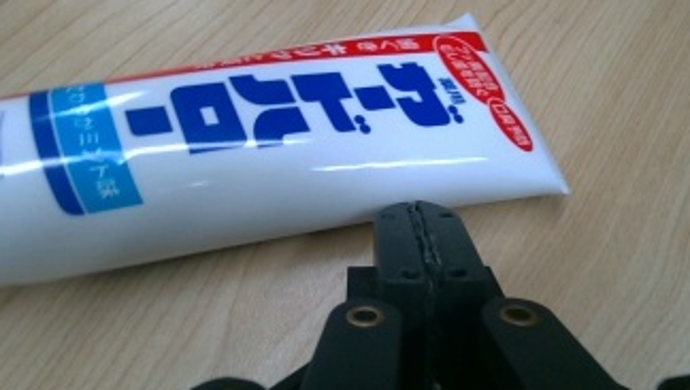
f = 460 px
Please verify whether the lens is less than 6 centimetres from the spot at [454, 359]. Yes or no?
No.
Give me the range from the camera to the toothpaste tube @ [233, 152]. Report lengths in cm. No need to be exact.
10 centimetres.
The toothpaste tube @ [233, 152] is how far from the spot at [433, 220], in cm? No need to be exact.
5 centimetres.
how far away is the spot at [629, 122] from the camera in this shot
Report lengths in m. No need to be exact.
0.13 metres.
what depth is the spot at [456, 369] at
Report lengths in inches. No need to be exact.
3 inches.
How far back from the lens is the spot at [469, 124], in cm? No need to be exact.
11 centimetres.
